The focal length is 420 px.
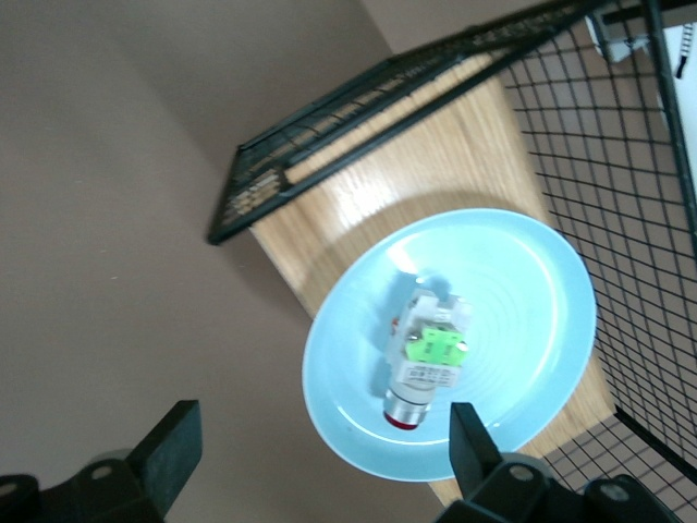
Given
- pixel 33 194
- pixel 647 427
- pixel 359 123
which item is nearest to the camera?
pixel 359 123

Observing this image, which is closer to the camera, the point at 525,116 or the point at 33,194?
the point at 525,116

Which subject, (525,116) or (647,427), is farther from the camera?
(647,427)

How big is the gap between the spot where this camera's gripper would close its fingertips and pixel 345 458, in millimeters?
109

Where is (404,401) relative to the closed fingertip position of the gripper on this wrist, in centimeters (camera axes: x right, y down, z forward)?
(4.0, 1.5, 7.7)

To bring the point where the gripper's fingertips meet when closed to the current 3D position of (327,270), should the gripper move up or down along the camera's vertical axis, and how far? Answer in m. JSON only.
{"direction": "up", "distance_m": 0.060}

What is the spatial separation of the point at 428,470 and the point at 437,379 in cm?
8.8

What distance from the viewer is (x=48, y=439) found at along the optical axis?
0.41 metres

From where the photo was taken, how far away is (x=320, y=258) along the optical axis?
234 mm

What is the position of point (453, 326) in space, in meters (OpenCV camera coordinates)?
(0.056, 0.033, 0.232)

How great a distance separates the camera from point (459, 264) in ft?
0.81

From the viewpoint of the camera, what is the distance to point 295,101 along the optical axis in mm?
350

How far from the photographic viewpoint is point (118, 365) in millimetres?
397

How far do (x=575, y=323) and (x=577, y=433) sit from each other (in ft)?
0.37

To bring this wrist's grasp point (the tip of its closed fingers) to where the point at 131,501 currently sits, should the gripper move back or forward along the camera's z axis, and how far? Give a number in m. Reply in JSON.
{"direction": "back", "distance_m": 0.077}

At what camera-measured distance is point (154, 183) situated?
0.35m

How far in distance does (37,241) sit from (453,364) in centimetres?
34.5

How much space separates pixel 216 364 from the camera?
41.7cm

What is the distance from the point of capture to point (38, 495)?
0.10 meters

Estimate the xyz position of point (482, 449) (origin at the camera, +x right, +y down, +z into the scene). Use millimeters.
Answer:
(37, 52, 119)

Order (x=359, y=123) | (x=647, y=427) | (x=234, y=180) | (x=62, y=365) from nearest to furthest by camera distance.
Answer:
1. (x=359, y=123)
2. (x=234, y=180)
3. (x=647, y=427)
4. (x=62, y=365)

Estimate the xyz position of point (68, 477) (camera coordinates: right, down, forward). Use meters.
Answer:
(-0.290, 0.216, 0.427)

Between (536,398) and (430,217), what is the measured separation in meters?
0.16

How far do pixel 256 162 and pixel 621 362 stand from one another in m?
0.27

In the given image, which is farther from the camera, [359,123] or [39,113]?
[39,113]

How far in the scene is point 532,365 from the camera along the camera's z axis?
286mm

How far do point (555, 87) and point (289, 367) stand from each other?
375mm
